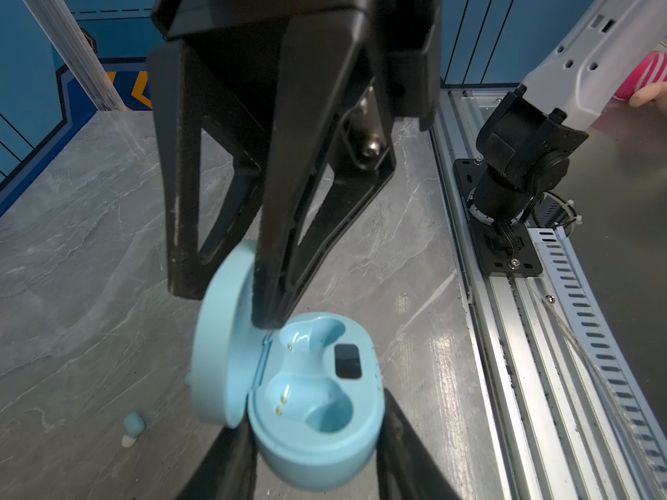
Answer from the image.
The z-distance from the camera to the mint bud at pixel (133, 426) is 0.26 m.
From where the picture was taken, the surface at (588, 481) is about 0.26 m away.
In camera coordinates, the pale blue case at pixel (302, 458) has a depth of 0.07 m.
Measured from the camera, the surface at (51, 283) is 0.36 m away.
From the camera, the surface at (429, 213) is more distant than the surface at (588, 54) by 0.17 m.
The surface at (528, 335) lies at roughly 0.33 m from the camera.
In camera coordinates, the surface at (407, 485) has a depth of 0.06 m.
